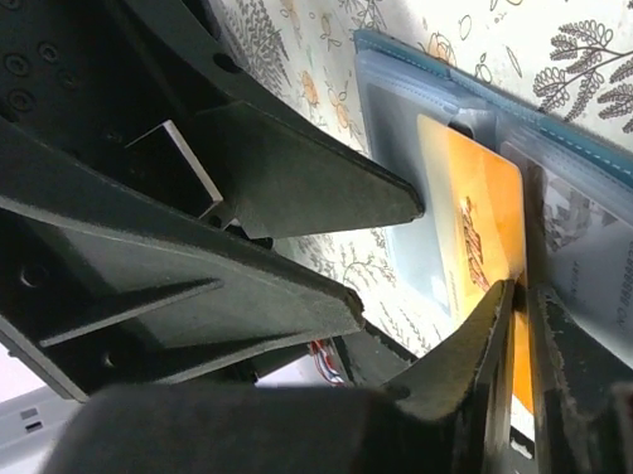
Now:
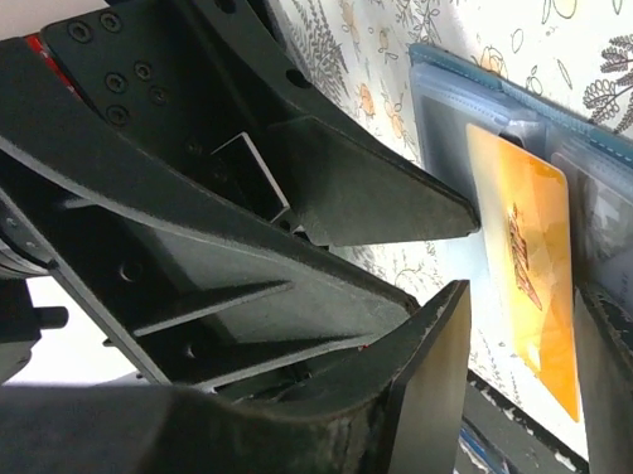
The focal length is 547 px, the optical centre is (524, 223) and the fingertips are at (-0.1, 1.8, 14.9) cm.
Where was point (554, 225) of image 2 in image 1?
[507, 216]
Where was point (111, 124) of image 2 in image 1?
[12, 111]
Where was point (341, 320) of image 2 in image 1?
[277, 318]
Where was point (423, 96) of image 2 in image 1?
[368, 84]
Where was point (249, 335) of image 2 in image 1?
[175, 339]
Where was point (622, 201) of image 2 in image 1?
[572, 190]
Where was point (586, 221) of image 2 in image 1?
[538, 211]
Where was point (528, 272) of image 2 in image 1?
[483, 266]
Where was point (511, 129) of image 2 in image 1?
[460, 117]
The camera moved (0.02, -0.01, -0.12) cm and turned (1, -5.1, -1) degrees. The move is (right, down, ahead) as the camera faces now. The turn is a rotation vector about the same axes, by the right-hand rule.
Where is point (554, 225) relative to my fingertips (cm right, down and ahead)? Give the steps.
Match in image 1: (507, 216)
Lens distortion: small
Without the rotation = (507, 216) rotated by (-1, 5.1, 1) degrees = (556, 226)
Parallax in x = 556 - 554 = 2 px, too small to triangulate
Estimated depth ≈ 14.7 cm
Right of the camera = (x - centre x) * depth / focal length = (554 - 524) * 14.7 / 547 = 0.8 cm
Down from the camera = (y - centre y) * depth / focal length = (225 - 223) * 14.7 / 547 = 0.1 cm
From the fingertips = (right, down, depth) - fingertips = (0.8, 0.1, 14.7) - (-0.1, 1.8, 14.9) = (0.9, -1.7, -0.2) cm
Would the fingertips close on that exact spot? maybe
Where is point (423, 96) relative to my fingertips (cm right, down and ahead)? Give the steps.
Match in image 1: (368, 84)
Lens distortion: small
Without the rotation = (368, 84) rotated by (-1, 5.1, 1) degrees = (422, 95)
Parallax in x = 422 - 423 = -1 px, too small to triangulate
Estimated depth ≈ 19.2 cm
Right of the camera = (x - centre x) * depth / focal length = (423 - 524) * 19.2 / 547 = -3.5 cm
Down from the camera = (y - centre y) * depth / focal length = (96 - 223) * 19.2 / 547 = -4.5 cm
From the fingertips = (right, down, depth) - fingertips = (-3.5, -4.5, 19.2) - (-0.1, 1.8, 14.9) = (-3.4, -6.3, 4.3) cm
Would the fingertips close on that exact spot? no
